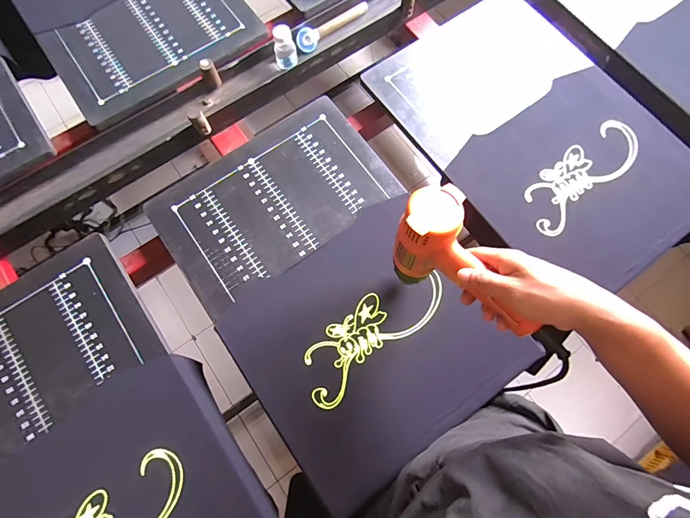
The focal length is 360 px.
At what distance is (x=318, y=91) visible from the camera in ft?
5.970

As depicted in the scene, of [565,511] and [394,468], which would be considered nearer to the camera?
[565,511]

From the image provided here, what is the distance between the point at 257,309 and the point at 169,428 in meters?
0.217

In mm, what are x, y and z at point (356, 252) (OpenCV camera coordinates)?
(19, -11, 611)

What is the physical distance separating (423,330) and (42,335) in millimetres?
615

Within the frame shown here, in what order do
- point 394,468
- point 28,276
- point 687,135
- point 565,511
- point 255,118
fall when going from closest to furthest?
point 565,511 < point 394,468 < point 28,276 < point 687,135 < point 255,118

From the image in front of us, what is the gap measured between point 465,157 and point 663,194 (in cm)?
37.5

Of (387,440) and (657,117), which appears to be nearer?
(387,440)

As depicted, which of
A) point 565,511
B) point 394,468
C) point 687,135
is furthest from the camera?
point 687,135

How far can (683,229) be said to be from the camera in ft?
2.096

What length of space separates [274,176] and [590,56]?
706 mm

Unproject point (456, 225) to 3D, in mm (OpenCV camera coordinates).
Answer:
(116, -34, 373)

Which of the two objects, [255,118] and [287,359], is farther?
[255,118]

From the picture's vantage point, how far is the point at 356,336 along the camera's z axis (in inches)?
22.64

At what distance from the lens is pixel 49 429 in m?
0.543

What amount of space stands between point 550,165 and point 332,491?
664 millimetres

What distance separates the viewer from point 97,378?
556mm

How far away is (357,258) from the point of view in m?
0.608

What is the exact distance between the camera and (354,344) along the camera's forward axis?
57.2 centimetres

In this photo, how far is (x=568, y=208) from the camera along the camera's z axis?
643mm

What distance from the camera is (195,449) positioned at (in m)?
0.532

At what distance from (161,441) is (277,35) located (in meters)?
0.713

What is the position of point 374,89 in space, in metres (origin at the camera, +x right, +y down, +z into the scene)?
(0.059, -0.335, 0.709)
